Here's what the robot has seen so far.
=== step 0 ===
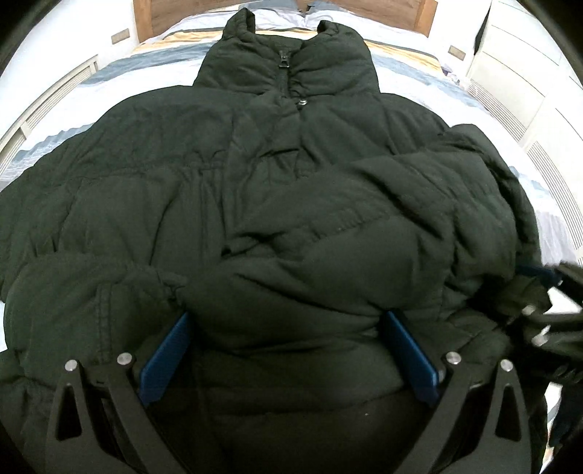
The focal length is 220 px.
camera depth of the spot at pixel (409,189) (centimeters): 9
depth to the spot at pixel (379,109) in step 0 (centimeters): 18
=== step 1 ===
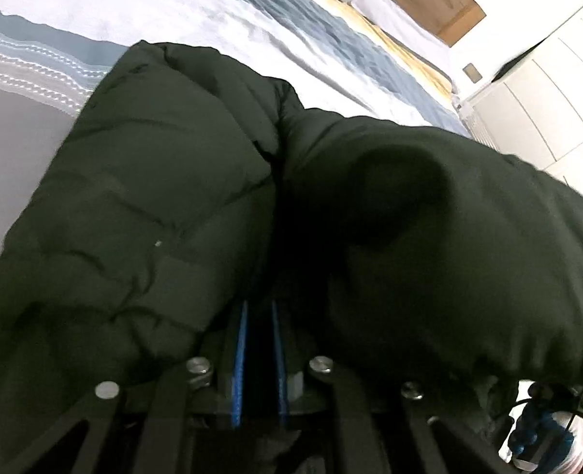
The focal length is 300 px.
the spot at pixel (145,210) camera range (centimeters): 11
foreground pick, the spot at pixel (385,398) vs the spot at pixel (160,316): spot at pixel (385,398)
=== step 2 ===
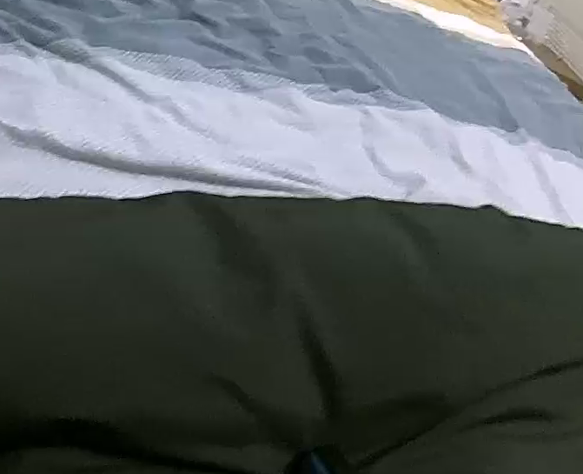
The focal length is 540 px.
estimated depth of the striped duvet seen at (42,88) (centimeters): 35
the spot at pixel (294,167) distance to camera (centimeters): 38
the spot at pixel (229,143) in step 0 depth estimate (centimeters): 16
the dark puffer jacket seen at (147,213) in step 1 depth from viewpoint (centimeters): 11
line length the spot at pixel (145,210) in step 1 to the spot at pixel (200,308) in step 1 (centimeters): 4
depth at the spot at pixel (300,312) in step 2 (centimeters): 12
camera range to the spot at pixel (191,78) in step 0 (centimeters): 30
